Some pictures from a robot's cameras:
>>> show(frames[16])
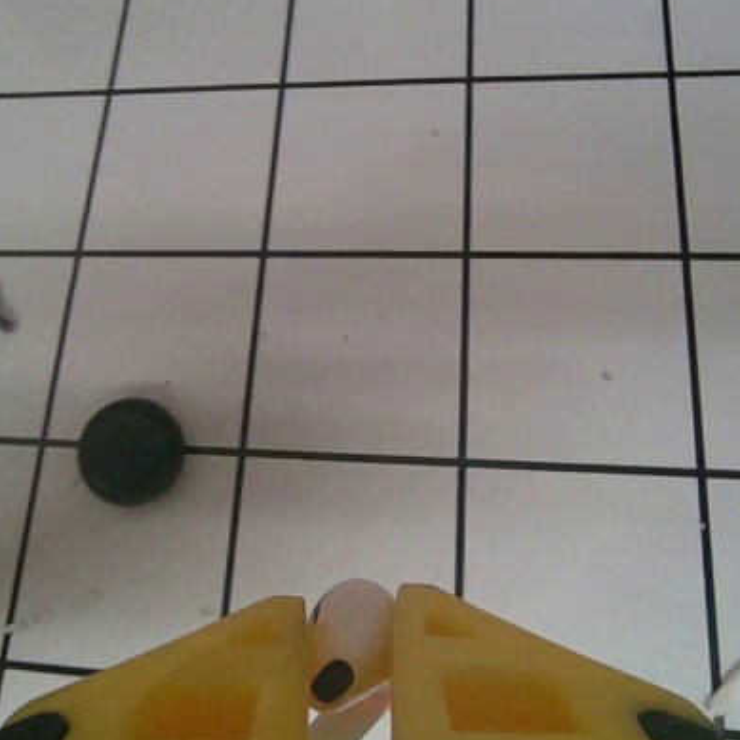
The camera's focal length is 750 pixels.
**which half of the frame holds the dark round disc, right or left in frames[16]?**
left

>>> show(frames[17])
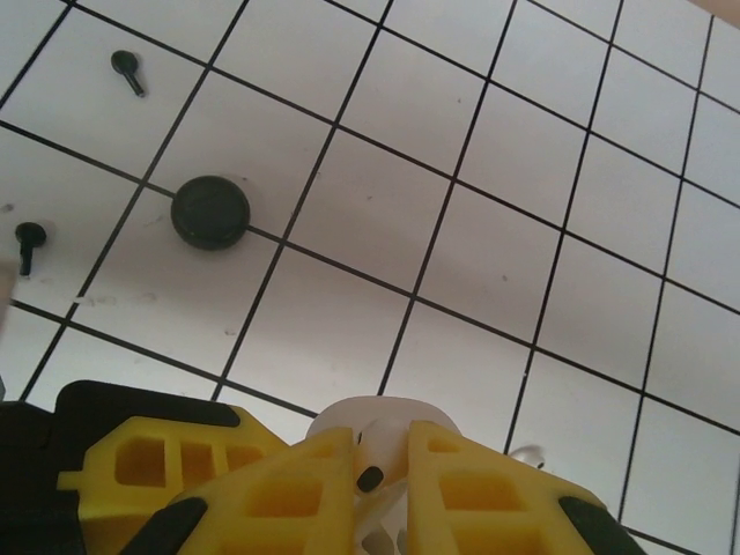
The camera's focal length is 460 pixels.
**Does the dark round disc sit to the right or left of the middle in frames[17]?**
left

